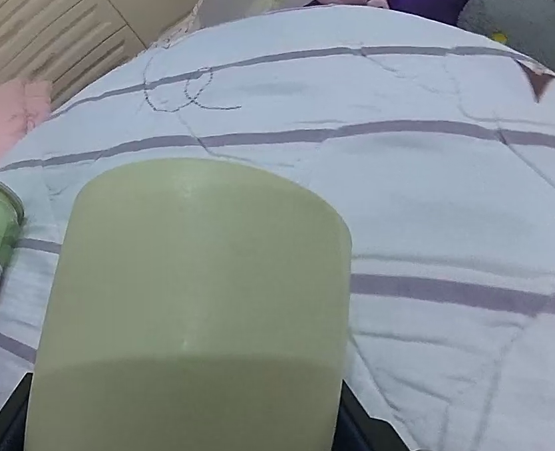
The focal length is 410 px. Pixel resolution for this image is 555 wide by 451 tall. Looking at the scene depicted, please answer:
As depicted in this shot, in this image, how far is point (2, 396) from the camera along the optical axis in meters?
0.156

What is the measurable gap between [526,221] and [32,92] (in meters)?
1.343

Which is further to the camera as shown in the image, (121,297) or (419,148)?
(419,148)

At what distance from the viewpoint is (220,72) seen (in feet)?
0.767

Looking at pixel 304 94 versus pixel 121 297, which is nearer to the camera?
pixel 121 297

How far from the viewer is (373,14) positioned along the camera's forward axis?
0.220 metres

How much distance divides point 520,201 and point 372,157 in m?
0.061

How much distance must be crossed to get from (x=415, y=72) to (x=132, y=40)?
1.738 metres

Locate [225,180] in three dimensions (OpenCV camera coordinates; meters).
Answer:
(-0.011, -0.009, 0.086)

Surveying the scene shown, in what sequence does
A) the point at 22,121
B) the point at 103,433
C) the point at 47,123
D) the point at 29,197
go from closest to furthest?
the point at 103,433
the point at 29,197
the point at 47,123
the point at 22,121

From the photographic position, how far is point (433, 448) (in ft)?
0.321

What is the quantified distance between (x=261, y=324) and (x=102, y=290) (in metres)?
0.033

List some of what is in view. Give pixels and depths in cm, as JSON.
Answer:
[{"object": "pale green matte cup", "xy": [188, 417], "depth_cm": 6.8}]

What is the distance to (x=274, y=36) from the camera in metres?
0.237

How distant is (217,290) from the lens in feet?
0.253

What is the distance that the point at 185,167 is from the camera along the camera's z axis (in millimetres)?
85

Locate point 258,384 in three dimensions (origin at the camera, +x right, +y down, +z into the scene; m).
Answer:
(-0.003, 0.030, 0.074)

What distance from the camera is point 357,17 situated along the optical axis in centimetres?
22.2
